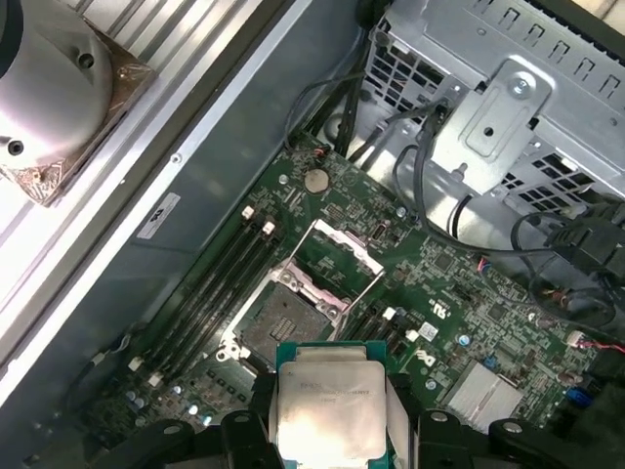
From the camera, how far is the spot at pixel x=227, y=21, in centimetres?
roughly 36.0 cm
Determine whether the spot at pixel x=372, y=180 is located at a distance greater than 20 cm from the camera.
yes
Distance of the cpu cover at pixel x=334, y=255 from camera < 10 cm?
no
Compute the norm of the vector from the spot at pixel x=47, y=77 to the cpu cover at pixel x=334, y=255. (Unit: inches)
roughly 9.9 in
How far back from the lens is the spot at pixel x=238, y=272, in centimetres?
roughly 31.6 cm
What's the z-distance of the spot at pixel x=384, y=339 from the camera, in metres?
roughly 0.306 m
